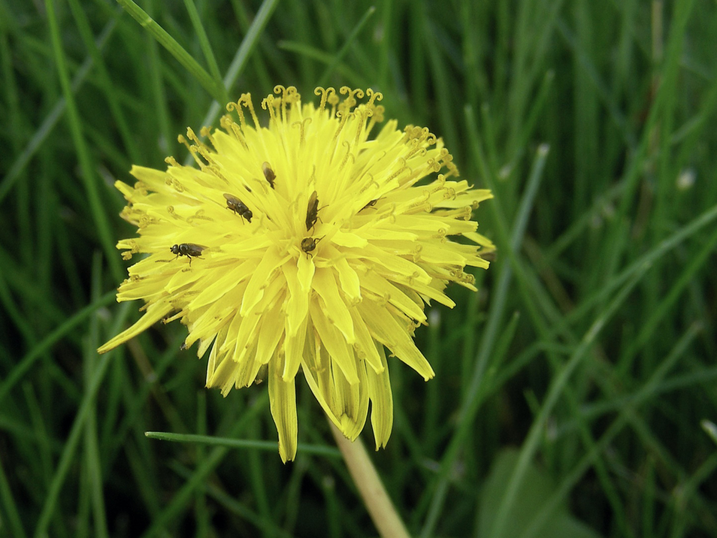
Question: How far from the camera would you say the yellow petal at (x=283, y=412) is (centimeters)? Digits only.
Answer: 10.7

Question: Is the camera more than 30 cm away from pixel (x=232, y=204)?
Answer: No

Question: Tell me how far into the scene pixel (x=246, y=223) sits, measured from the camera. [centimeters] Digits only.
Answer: 11.2

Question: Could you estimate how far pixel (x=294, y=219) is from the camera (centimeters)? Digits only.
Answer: 11.3

